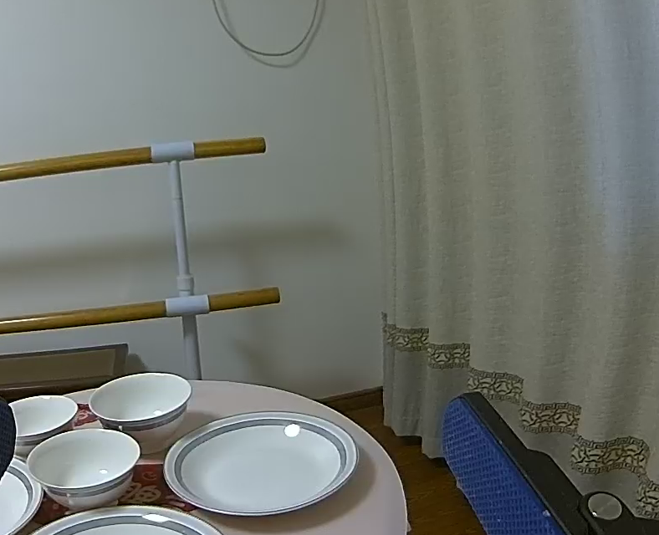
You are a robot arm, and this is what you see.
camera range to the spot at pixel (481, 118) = 1.29 m
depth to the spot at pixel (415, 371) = 1.73 m
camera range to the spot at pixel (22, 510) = 0.44 m
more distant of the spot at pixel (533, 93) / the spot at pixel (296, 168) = the spot at pixel (296, 168)
